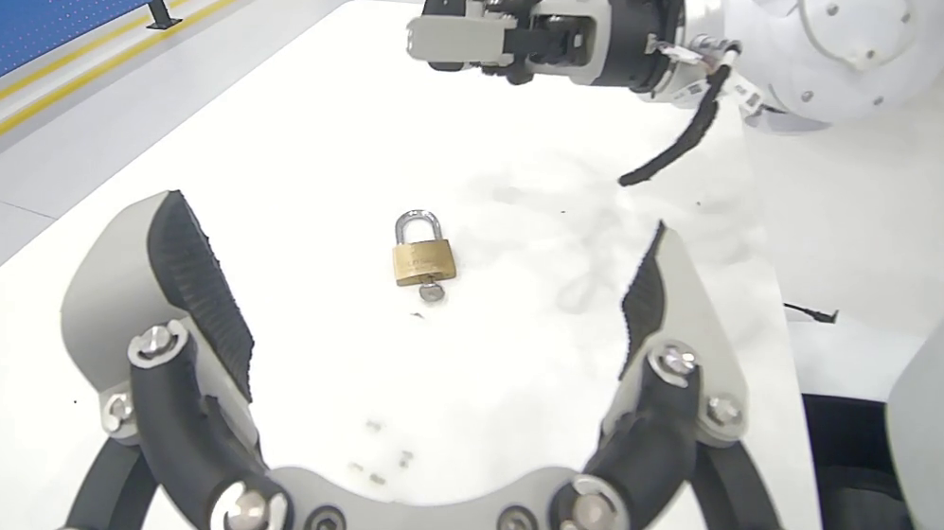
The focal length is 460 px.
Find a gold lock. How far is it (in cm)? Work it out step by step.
Position in the image: (420, 259)
Opposite edges: (393, 251), (448, 243)
Apparent span = √((448 − 393)² + (251 − 243)²) = 56 px
True span ≈ 4.2 cm
Distance = focal length × true span ÷ apparent span = 460 × 4.2 ÷ 56 = 34.5 cm
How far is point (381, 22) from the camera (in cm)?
70.3
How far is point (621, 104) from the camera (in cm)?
50.7
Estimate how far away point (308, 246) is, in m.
0.368
